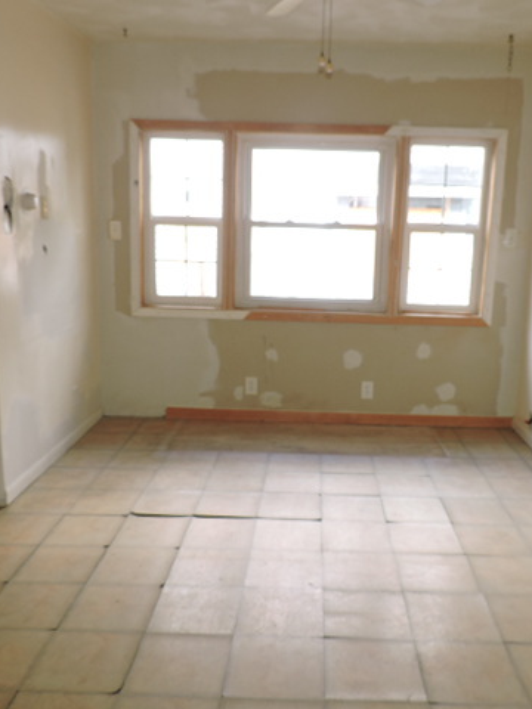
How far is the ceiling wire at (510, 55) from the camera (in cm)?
382.0
